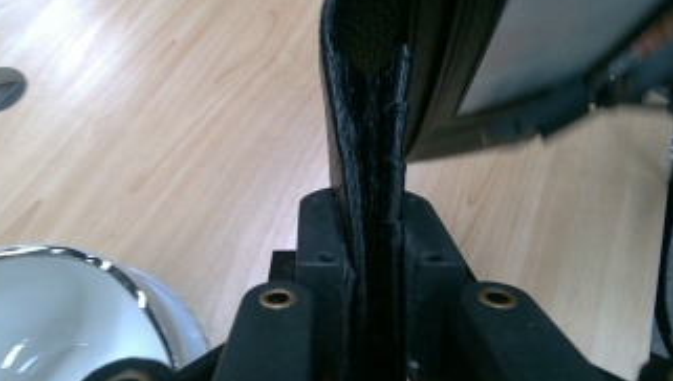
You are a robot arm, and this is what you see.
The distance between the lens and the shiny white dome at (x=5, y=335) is 216 mm.
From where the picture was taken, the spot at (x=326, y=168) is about 341 mm away.
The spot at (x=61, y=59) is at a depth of 373 mm.
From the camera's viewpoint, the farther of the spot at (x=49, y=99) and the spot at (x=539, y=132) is the spot at (x=49, y=99).
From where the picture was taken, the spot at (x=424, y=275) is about 79 mm away.
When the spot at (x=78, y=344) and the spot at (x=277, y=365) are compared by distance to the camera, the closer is the spot at (x=277, y=365).
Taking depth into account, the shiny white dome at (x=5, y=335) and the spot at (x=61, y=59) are 251 mm apart.
